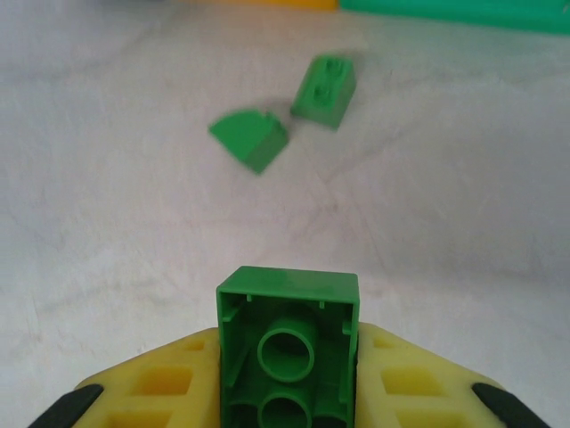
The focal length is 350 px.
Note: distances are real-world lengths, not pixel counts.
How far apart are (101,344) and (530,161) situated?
0.944ft

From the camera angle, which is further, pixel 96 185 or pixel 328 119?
pixel 96 185

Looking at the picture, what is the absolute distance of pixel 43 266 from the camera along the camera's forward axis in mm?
265

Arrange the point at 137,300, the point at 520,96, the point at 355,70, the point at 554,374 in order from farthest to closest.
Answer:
1. the point at 137,300
2. the point at 355,70
3. the point at 520,96
4. the point at 554,374

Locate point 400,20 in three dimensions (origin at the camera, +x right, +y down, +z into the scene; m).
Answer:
(0.073, -0.119, 0.212)

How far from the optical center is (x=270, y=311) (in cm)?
8.7

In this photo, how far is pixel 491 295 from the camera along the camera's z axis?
18.0 cm

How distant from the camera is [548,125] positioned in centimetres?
18.3

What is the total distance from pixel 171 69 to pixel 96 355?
211 millimetres

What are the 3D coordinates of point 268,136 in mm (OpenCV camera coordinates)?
(-7, -44, 198)

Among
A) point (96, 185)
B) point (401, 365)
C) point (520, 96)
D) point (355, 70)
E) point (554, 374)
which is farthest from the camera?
point (96, 185)

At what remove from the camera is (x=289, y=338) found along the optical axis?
0.08 m

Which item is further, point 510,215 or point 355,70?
point 355,70

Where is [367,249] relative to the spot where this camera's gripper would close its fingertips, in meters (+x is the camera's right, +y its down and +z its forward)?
(0.048, -0.016, 0.107)

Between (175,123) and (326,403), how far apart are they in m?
0.22

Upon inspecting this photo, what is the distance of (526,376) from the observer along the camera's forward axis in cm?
17.1

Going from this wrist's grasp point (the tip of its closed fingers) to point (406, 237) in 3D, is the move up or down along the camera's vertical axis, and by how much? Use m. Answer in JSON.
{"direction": "up", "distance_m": 0.023}

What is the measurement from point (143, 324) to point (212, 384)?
0.19m

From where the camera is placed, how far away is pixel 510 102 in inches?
7.45

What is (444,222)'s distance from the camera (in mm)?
191

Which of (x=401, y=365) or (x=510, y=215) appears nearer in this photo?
(x=401, y=365)

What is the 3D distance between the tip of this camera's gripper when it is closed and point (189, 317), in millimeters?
149

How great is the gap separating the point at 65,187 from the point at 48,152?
0.119 feet

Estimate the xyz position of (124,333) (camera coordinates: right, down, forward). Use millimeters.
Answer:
(-107, 80, 237)

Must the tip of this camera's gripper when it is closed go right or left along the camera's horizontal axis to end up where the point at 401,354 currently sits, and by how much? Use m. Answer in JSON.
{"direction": "right", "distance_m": 0.024}

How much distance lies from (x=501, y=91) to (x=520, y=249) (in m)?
0.09

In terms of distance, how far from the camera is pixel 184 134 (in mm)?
245
